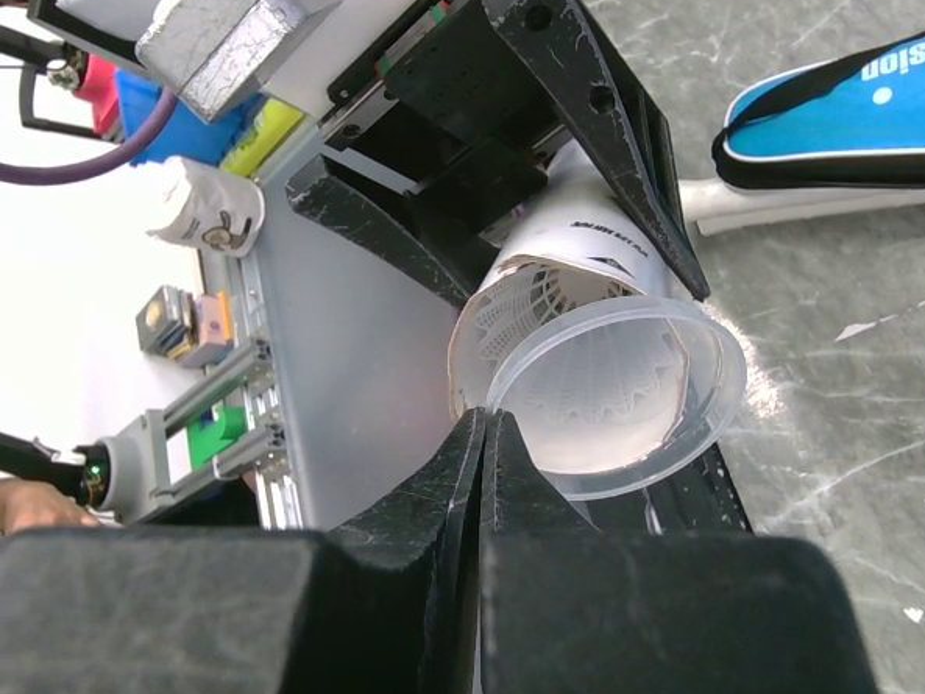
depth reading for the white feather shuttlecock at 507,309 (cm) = 18
